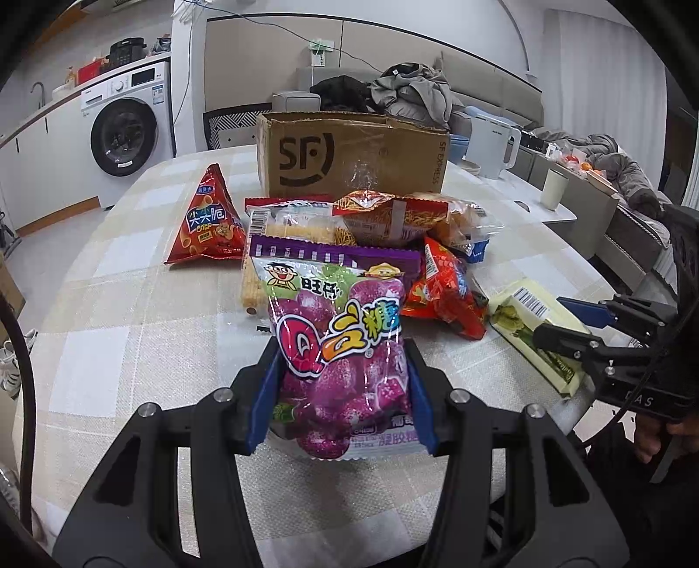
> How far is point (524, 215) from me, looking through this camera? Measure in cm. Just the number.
47.0
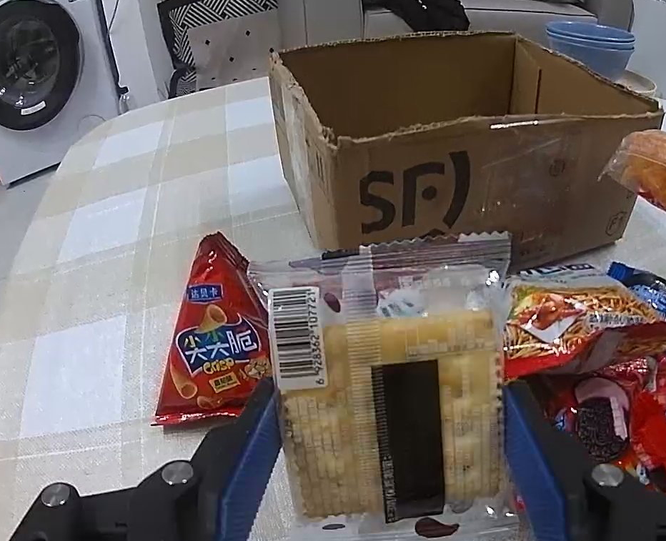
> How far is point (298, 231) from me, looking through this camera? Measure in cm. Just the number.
37.1
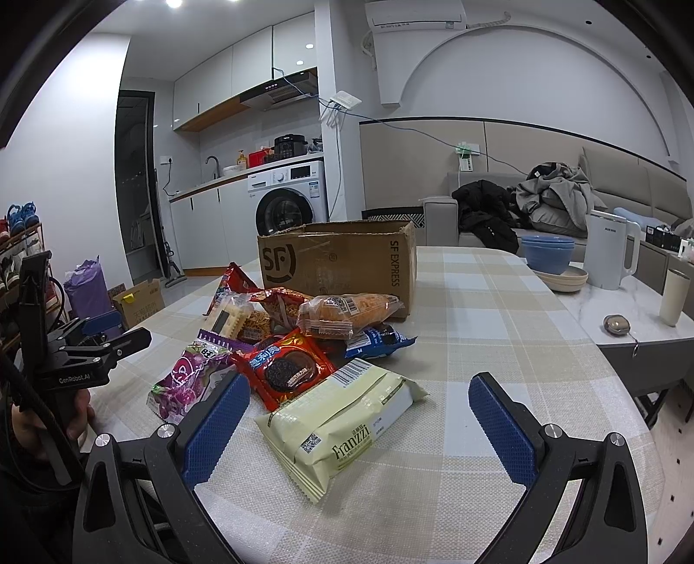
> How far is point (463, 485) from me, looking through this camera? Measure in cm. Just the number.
13.4
